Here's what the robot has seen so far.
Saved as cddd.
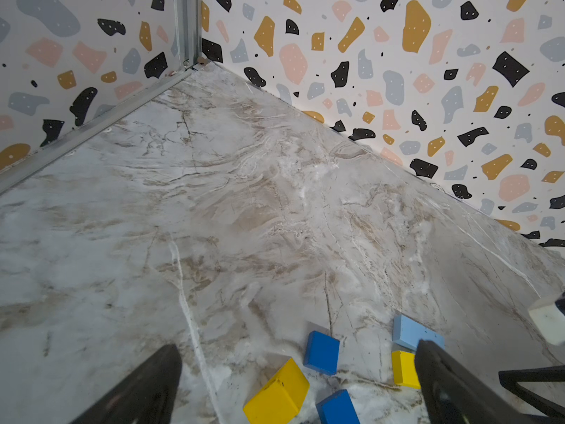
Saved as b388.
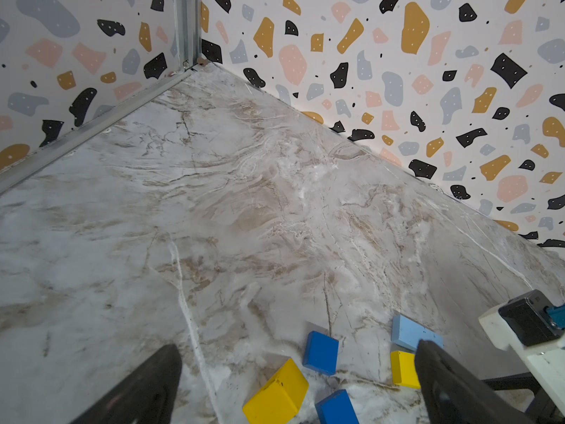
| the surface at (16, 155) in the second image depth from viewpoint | 323 millimeters. |
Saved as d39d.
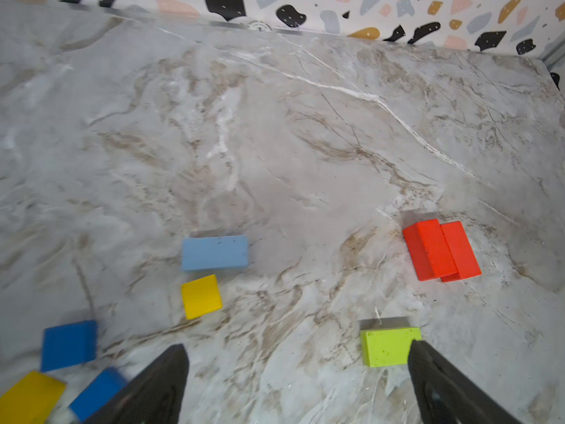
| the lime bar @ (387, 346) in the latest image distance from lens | 221 millimeters. |
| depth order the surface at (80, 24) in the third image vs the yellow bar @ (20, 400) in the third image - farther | The surface at (80, 24) in the third image. |
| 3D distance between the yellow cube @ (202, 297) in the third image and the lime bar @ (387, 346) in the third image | 182 millimeters. |
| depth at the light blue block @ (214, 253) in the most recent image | 236 millimeters. |
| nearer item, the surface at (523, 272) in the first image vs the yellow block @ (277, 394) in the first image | The yellow block @ (277, 394) in the first image. |
